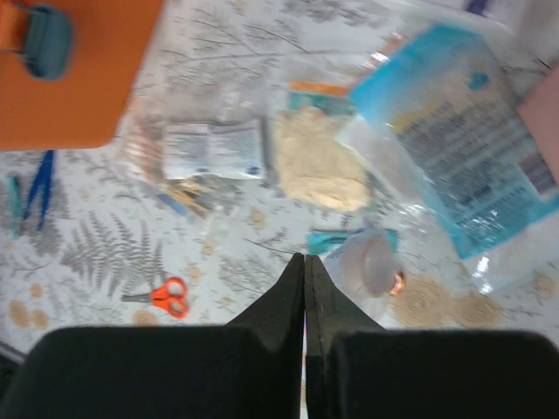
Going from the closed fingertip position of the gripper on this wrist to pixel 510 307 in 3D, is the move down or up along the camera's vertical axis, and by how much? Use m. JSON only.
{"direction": "down", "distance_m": 0.052}

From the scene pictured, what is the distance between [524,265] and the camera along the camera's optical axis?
242mm

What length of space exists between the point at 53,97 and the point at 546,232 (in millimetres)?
374

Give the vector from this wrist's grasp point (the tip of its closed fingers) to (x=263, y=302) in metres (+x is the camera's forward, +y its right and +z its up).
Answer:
(-0.055, -0.015, -0.003)

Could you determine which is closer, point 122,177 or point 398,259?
point 398,259

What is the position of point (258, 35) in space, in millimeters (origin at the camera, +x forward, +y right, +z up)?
(312, -17, 143)

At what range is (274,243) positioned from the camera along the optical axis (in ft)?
1.103

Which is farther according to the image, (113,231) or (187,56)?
(113,231)

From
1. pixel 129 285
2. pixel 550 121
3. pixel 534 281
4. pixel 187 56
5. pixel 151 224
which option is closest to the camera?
pixel 550 121

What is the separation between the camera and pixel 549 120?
224mm

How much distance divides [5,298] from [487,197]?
1.915 ft

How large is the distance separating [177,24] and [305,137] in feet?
0.526

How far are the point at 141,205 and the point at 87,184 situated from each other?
7.5cm

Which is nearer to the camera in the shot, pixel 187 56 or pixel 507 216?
pixel 507 216

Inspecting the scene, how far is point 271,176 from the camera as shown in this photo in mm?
327

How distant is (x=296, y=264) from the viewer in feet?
0.411

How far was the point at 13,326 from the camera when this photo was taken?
0.522 metres

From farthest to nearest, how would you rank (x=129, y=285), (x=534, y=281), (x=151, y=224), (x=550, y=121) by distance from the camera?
1. (x=129, y=285)
2. (x=151, y=224)
3. (x=534, y=281)
4. (x=550, y=121)

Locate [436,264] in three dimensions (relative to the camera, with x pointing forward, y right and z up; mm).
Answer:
(279, 120, -42)

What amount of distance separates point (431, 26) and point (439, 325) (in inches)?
8.70

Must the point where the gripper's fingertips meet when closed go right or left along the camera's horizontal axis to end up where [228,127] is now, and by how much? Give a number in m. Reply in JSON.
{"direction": "left", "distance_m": 0.054}

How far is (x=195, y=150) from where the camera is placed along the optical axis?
0.340 m

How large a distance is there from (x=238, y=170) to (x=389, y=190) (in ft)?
0.419

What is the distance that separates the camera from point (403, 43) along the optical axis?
0.265 meters

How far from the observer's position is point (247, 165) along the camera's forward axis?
0.320 metres

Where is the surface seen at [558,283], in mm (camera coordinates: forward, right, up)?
(245, 194, -51)

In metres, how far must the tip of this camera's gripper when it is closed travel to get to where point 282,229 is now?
0.182
